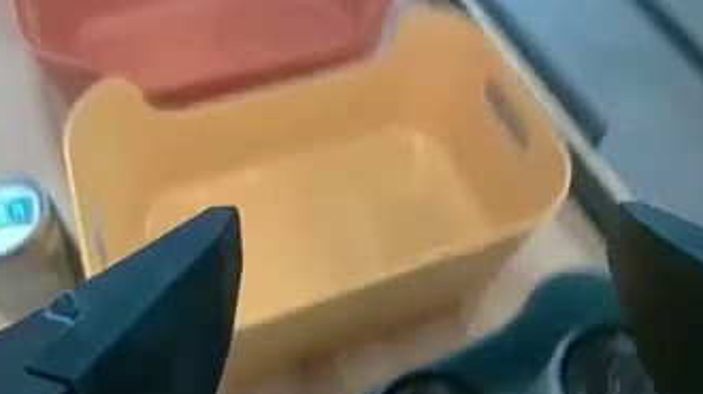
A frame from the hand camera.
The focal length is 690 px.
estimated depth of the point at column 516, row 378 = 43 cm.
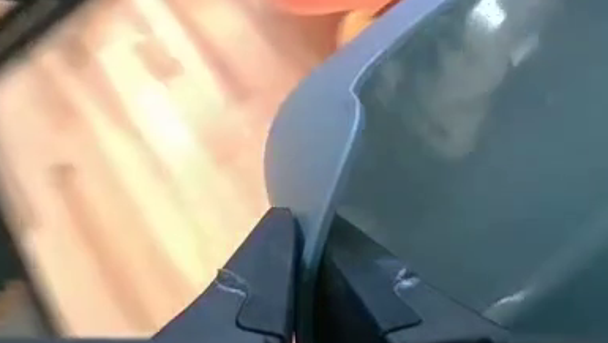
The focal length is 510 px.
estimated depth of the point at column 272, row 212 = 10 cm.
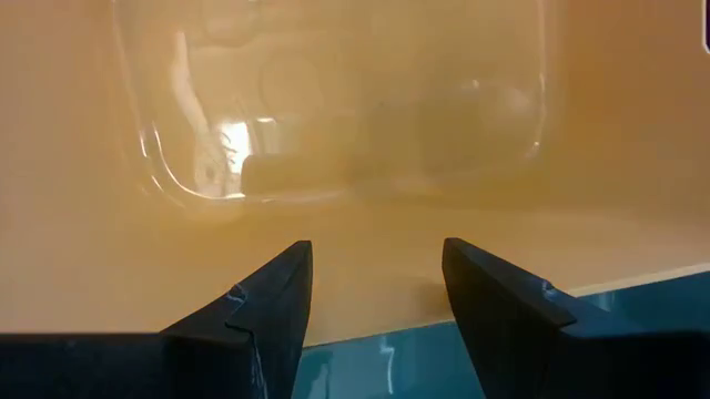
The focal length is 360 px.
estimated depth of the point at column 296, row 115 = 20 cm.
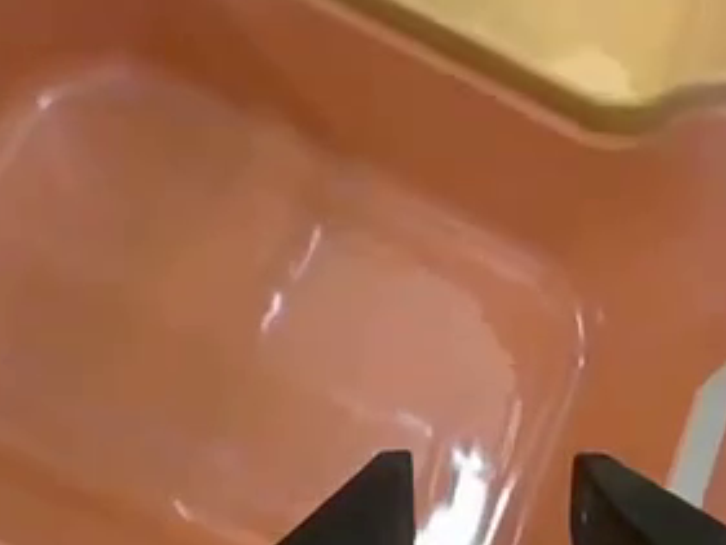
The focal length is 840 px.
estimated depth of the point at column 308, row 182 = 33 cm.
